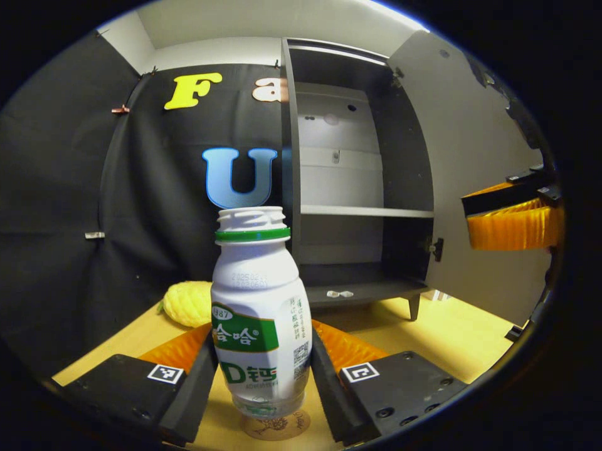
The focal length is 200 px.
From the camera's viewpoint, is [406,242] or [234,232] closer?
[234,232]

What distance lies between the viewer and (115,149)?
22.44 inches

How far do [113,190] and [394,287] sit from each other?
112.8 centimetres

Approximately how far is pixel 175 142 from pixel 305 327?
0.941 metres

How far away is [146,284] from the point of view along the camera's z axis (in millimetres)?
686

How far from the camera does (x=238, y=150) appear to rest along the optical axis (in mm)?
767

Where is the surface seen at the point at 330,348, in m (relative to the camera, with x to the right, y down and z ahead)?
(0.021, 0.079, 0.095)

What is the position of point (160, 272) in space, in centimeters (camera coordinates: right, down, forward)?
(-61.3, 24.4, 70.6)

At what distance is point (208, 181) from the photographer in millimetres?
741

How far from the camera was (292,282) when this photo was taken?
95 mm

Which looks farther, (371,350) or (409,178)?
(409,178)

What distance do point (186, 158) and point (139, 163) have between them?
23.5 centimetres

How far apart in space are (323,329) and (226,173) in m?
0.786

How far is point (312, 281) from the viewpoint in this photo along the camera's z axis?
504mm

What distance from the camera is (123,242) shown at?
2.041ft

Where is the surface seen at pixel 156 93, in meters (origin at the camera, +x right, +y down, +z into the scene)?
(-0.707, -0.822, 0.627)

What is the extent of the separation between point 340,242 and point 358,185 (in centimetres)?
23.7

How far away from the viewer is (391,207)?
0.655 m

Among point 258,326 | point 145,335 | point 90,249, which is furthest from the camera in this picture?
point 90,249

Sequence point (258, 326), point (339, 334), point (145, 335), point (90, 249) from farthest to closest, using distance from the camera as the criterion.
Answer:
1. point (90, 249)
2. point (145, 335)
3. point (339, 334)
4. point (258, 326)

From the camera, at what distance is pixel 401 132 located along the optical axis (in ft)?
1.735

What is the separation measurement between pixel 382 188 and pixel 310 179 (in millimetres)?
278

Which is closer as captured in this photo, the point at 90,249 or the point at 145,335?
the point at 145,335
